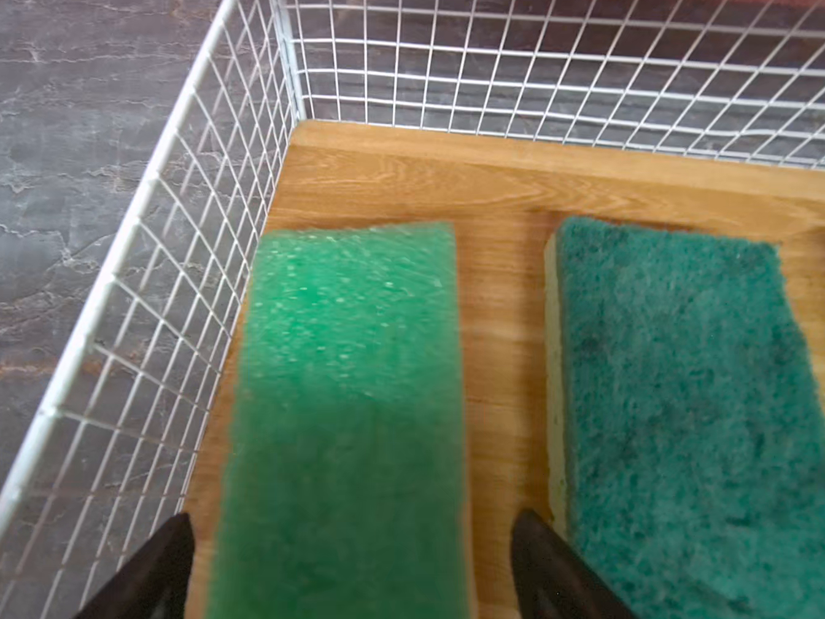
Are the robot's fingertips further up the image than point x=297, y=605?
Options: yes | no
yes

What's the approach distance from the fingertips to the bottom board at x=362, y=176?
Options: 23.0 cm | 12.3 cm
12.3 cm

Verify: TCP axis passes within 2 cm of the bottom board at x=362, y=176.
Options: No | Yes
No

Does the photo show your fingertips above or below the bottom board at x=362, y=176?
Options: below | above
below

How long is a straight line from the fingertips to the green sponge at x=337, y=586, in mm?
21 mm

